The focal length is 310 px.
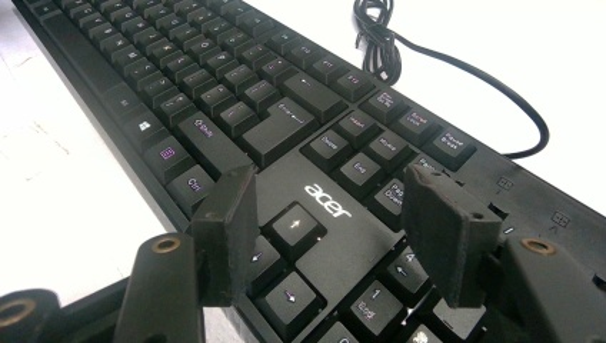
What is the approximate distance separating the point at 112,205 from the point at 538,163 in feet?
0.712

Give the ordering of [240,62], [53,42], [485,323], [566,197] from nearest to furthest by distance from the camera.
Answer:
[485,323]
[566,197]
[240,62]
[53,42]

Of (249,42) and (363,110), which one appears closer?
(363,110)

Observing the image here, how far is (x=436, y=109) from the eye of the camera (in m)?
0.185

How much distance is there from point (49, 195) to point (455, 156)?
0.640ft

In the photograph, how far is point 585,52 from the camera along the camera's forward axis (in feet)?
0.721

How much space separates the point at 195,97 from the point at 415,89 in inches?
5.23

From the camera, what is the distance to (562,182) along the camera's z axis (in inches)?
6.09

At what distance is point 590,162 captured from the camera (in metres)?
0.162

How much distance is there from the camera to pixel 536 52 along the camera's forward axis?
22.1 cm

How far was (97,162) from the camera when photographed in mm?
166

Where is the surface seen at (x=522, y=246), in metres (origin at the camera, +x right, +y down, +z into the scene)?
(0.044, 0.015, 0.062)

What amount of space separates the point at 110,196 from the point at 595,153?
0.253 m

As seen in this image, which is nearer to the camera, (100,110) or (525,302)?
(525,302)

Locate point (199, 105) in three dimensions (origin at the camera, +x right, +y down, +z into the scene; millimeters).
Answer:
(-55, -35, 165)

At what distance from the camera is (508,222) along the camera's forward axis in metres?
0.121

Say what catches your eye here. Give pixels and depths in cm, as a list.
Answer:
- acer logo [328,199]: 13.1 cm

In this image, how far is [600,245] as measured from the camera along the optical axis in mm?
115
